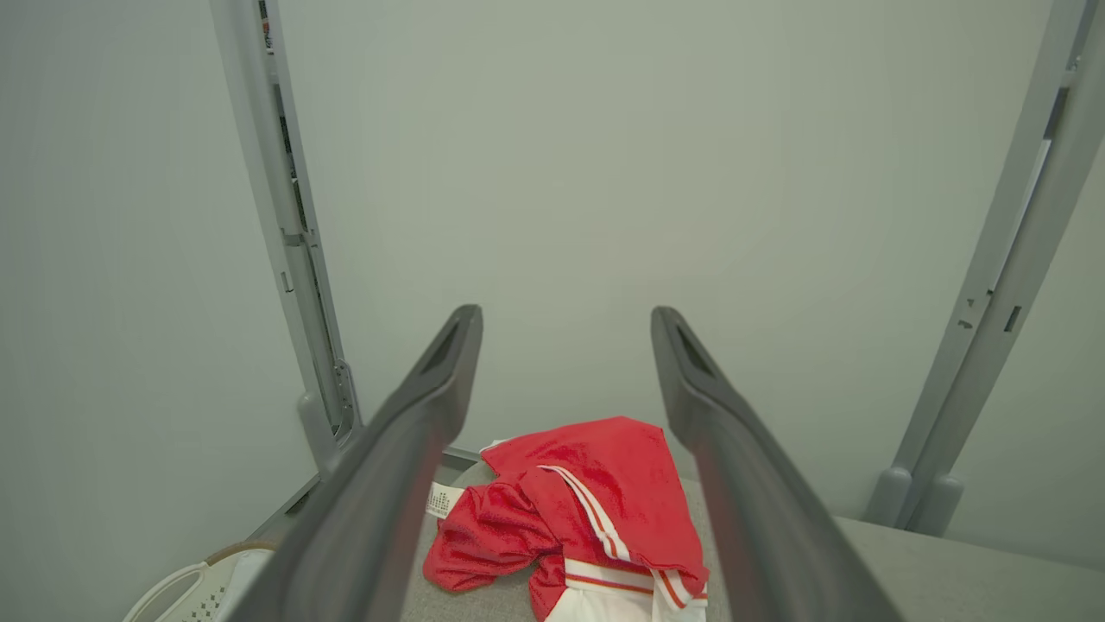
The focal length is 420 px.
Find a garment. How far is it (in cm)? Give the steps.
Pixel: (581, 508)
Edge pixels: (442, 520), (688, 518)
Size in the image = √((688 - 442)² + (520 - 518)²) = 246 px
True size ≈ 19.1 cm
Depth = focal length · true size / size in the image = 420 · 19.1 / 246 = 32.6 cm
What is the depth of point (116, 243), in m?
0.45
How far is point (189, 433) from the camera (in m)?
0.54
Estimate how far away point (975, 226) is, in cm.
46.3
